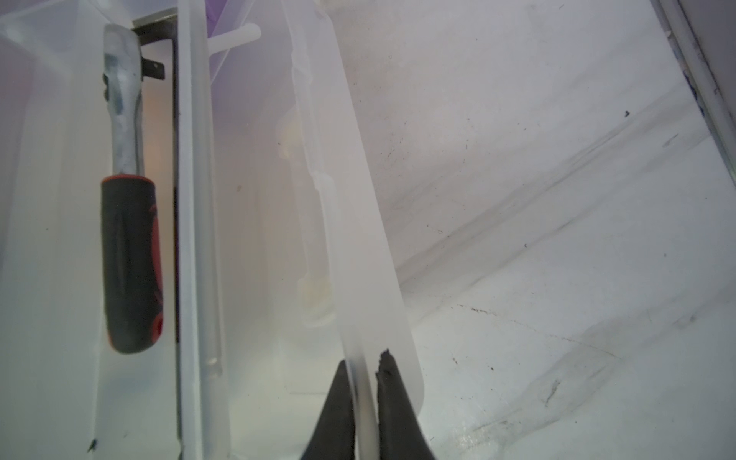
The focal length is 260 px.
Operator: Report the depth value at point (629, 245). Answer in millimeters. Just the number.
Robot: 213
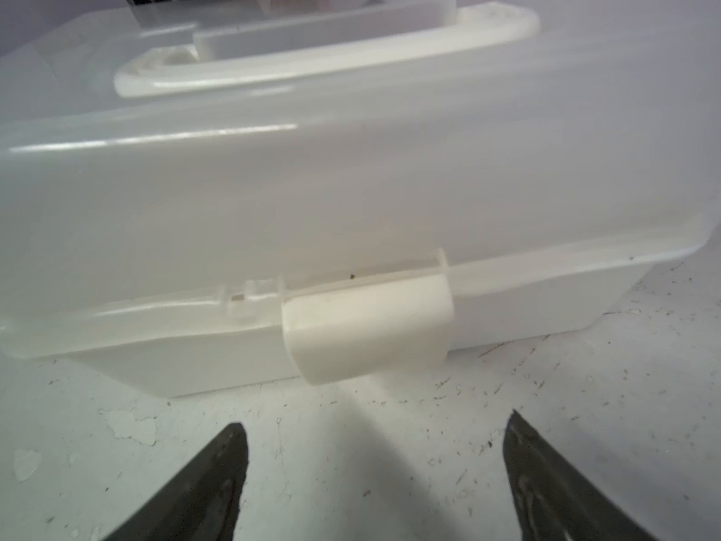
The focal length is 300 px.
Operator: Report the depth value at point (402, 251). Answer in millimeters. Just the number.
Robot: 94
